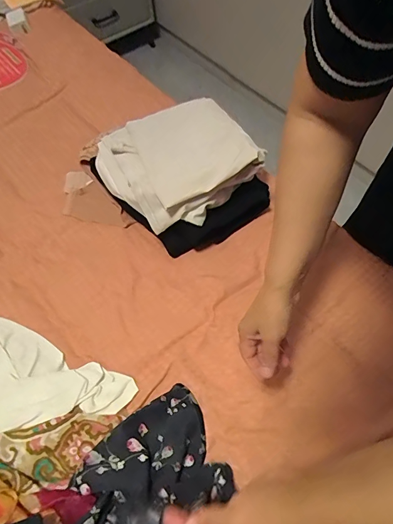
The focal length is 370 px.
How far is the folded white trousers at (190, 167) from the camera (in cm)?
66.6
